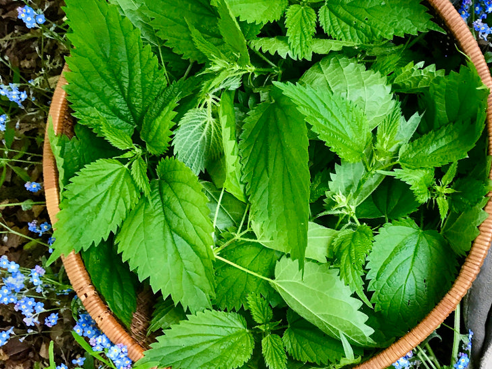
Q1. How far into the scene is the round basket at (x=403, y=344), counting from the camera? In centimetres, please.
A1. 62.6 cm

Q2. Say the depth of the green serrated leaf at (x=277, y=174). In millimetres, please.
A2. 600 mm

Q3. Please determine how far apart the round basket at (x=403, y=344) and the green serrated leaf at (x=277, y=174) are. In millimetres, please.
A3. 146 mm

